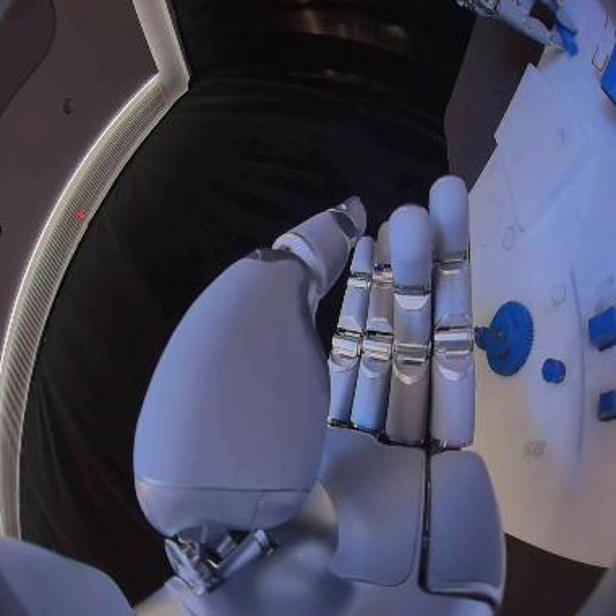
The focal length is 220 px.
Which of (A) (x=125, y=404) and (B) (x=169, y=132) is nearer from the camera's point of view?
(A) (x=125, y=404)

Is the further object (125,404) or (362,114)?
(362,114)

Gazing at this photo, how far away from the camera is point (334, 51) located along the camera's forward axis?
31.76 inches

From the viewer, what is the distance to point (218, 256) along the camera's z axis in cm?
66.7

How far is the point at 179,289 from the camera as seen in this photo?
650mm

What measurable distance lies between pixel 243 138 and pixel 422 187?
2.448 ft

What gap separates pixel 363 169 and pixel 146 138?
1.30m

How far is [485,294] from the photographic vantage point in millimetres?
237

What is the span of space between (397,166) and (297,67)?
0.78 m

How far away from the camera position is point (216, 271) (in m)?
0.65

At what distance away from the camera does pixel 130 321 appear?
63.7 cm

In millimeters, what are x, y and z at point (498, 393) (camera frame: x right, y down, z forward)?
(205, 75, 179)

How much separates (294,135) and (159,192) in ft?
2.05

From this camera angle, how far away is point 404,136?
2.556 ft

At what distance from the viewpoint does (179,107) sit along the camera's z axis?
40.55 inches

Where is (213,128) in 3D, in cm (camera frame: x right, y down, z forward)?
(-46.3, -69.6, 88.1)
